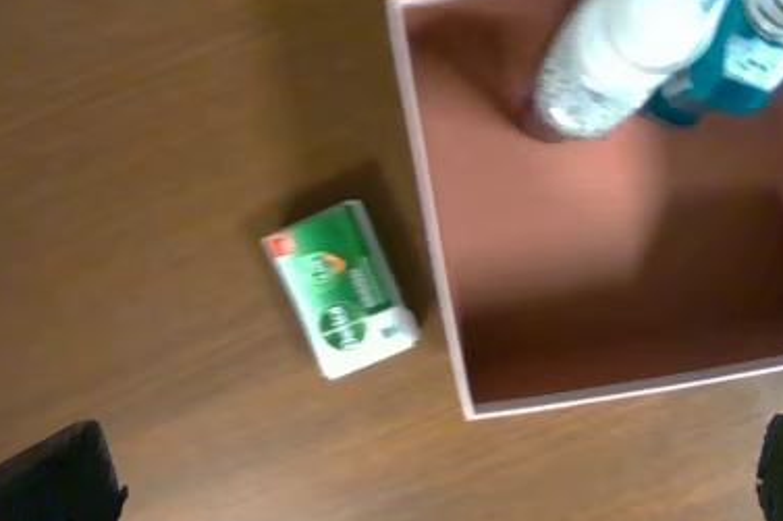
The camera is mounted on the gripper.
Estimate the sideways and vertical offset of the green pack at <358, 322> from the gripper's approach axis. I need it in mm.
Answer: 50 millimeters to the left; 143 millimeters down
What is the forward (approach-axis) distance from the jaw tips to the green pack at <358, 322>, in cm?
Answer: about 23.7 centimeters
